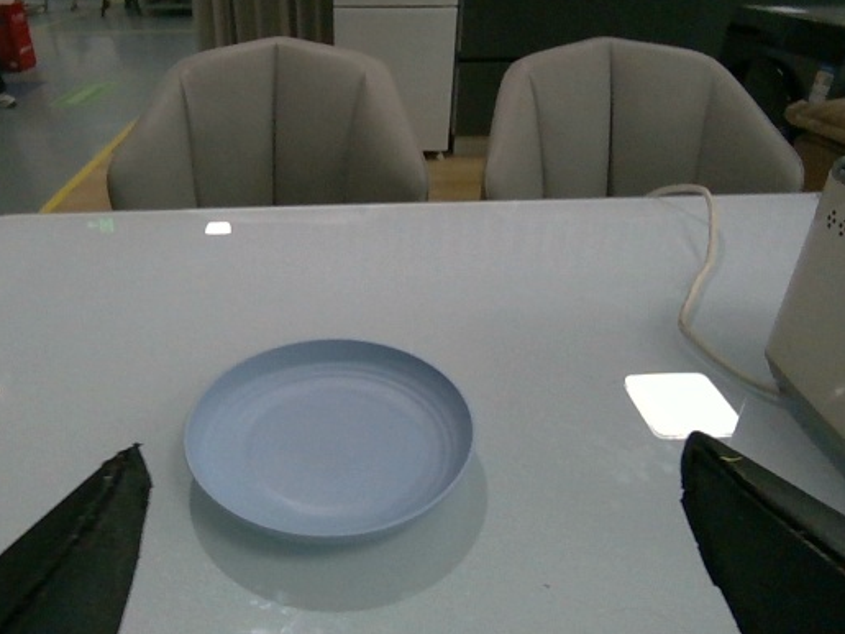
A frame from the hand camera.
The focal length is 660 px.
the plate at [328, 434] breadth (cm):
19.3
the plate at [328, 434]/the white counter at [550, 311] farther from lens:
white counter
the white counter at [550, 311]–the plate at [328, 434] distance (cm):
27.1
